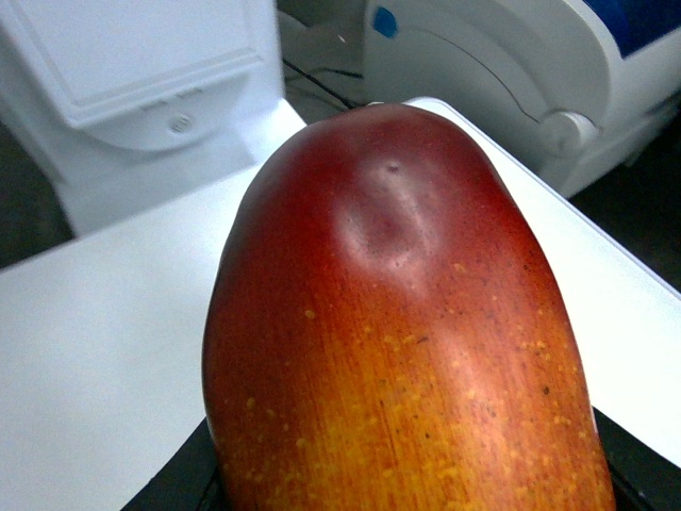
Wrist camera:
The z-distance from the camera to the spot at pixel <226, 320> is 6.9 centimeters.
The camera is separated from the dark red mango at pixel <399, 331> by 6.0 centimeters.
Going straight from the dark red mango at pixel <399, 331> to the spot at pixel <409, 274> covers 0.9 centimeters.
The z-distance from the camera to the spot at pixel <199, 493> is 6.3 centimeters.
